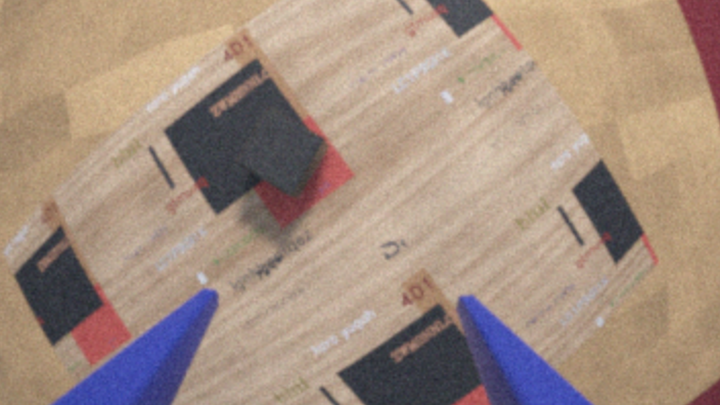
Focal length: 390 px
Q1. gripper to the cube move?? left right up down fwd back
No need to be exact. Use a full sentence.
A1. From the current fingertip position, the cube is reached by moving 3 centimeters to the left, 5 centimeters up and 9 centimeters forward.

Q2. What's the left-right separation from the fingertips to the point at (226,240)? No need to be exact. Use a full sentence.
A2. For the fingers to line up with the point at (226,240), the hand should shift 8 centimeters to the left.

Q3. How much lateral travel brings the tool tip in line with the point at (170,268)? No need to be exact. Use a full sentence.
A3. Lining my fingers up with the point at (170,268) takes a sideways move of 13 centimeters to the left.

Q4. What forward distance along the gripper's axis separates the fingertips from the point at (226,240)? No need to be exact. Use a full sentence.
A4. In the gripper's forward direction, the gap from the tips to the point at (226,240) measures 11 centimeters.

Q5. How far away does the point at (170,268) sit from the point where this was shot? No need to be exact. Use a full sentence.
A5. From the look of it, the point at (170,268) is 26 centimeters from the camera.

